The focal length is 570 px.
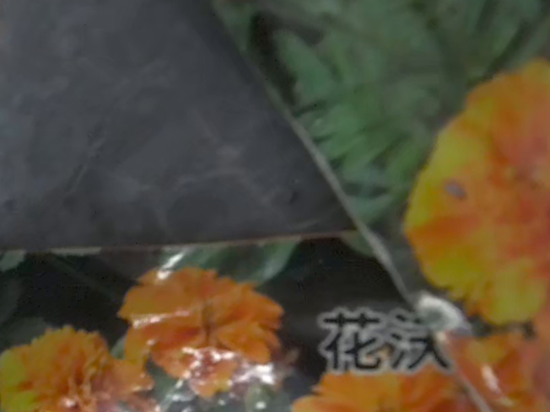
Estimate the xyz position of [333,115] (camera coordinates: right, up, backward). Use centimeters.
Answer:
(0.7, 1.1, -8.3)

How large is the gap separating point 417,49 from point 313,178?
20mm

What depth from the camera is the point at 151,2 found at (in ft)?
0.29

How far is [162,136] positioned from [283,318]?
1.29 inches

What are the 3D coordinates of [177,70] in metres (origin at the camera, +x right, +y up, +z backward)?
(-0.015, 0.019, -0.089)

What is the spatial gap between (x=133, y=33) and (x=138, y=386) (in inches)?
2.13

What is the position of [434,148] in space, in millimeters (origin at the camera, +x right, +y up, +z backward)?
(19, 6, -82)

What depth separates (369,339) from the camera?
89 millimetres

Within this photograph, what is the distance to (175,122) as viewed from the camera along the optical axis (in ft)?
0.30

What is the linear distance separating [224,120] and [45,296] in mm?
42

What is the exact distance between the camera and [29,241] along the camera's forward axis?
0.320 ft

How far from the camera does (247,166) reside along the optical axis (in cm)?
9.0

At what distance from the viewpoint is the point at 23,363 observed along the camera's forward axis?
96 millimetres

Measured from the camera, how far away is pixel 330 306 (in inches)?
3.49

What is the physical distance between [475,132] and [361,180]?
0.045 feet

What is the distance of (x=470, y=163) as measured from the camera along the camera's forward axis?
0.08m

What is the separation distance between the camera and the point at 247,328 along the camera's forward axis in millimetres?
91

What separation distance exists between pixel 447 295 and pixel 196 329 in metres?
0.04
